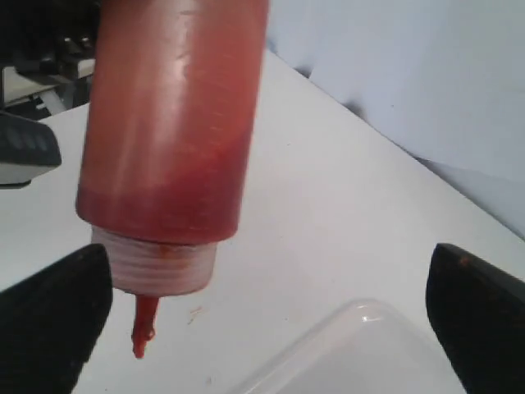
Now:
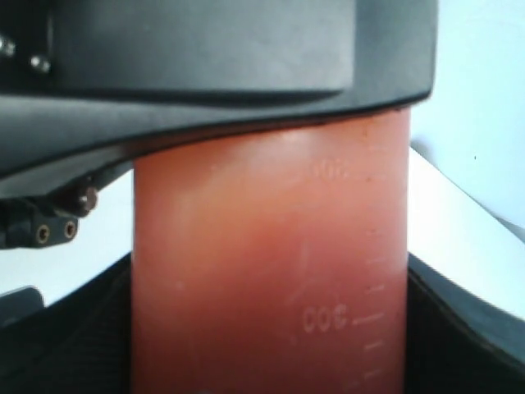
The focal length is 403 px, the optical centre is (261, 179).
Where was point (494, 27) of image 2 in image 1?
out of view
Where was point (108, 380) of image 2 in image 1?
on the gripper
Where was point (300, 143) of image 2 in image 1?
out of view
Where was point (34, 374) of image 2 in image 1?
on the gripper
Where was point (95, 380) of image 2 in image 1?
on the gripper
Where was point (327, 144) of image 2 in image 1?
out of view
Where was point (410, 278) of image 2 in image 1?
on the gripper
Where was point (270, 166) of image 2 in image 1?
out of view
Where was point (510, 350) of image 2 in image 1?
on the gripper
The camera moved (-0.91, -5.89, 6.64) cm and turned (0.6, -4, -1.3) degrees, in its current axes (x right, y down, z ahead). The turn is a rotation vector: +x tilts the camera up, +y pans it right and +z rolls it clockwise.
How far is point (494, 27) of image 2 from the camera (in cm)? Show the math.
In image 1: out of view, so can't triangulate
Estimated depth ~ 33.7 cm
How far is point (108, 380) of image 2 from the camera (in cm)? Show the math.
In image 1: it moves with the camera, so can't triangulate
Estimated depth ~ 8.4 cm
